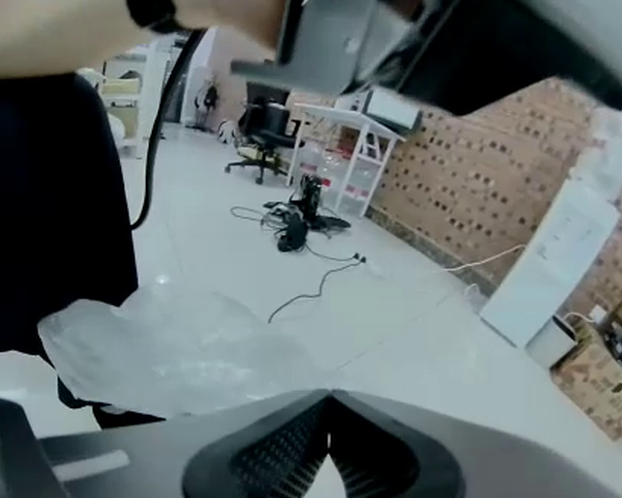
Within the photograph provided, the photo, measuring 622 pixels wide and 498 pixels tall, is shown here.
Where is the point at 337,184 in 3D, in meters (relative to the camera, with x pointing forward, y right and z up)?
(1.784, 0.204, 0.511)

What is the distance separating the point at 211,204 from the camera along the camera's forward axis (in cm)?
136.0

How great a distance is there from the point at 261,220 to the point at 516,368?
1.523 meters

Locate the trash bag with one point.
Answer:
(167, 343)

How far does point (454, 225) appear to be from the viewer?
57.80 inches

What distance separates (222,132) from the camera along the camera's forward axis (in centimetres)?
412.2

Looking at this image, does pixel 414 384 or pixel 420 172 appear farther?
pixel 420 172

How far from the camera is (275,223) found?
1.300 m

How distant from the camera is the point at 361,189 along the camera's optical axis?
1.854m

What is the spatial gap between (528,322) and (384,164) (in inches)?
58.11

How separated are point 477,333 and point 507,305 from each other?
0.228 m

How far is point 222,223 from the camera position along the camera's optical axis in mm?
1164

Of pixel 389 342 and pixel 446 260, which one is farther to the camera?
pixel 446 260

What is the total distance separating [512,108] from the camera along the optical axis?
105.0cm

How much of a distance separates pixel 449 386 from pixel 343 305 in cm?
47.4

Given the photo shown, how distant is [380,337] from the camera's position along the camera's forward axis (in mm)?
725

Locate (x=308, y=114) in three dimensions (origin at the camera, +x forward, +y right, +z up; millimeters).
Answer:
(2108, -37, 1309)

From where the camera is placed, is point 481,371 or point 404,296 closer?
point 481,371
